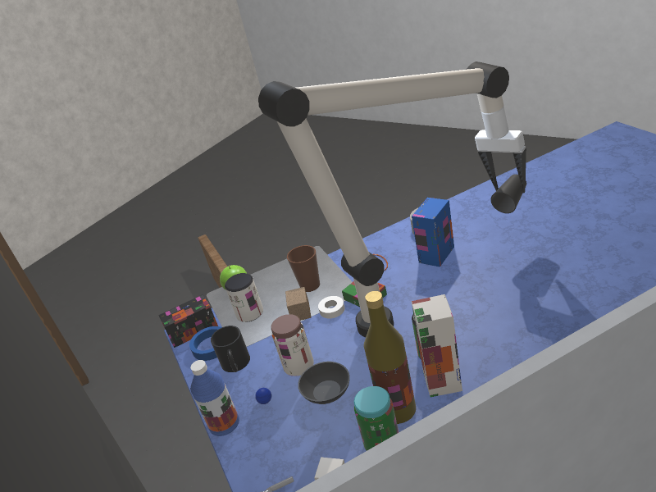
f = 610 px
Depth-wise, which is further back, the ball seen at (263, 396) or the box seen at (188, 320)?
box
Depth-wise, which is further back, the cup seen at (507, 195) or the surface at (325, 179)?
cup seen at (507, 195)
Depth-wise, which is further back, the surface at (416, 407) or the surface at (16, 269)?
surface at (16, 269)
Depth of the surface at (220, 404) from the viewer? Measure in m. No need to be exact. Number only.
1.3
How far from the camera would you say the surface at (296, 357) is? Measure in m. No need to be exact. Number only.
1.4
